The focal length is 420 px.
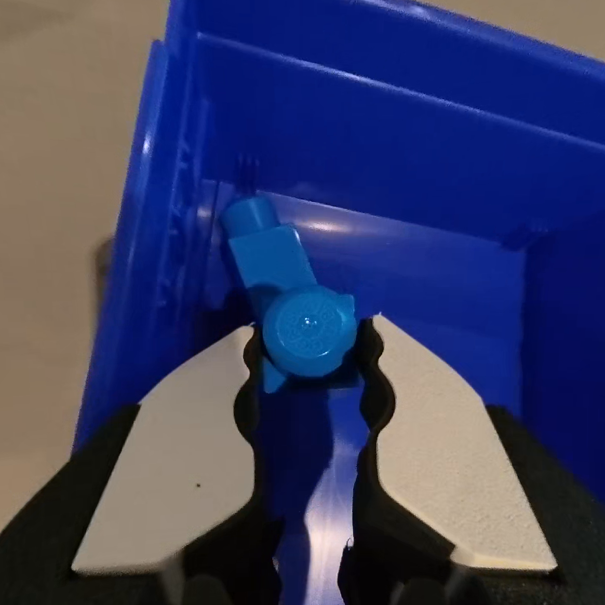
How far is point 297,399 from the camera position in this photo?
0.20 meters

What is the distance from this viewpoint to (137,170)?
0.375ft

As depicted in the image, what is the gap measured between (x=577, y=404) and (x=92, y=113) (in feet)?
0.91

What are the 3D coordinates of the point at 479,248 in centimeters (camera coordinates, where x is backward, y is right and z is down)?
(-24.6, 10.3, -2.8)

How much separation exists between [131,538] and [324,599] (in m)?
0.16

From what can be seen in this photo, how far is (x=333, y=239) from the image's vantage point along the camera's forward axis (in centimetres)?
23.0

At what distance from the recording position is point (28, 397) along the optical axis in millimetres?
185

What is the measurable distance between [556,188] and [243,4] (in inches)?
6.06

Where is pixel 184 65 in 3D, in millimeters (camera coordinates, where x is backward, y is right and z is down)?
(-144, -36, -70)

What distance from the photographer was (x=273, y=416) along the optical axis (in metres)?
0.20

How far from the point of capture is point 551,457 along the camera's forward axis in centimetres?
7.3

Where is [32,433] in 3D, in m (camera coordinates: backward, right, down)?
(-0.181, -0.118, 0.060)

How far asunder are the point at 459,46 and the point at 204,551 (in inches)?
6.63

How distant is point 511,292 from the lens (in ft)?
0.80

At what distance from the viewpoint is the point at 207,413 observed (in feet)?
0.29

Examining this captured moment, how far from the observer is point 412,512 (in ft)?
0.21
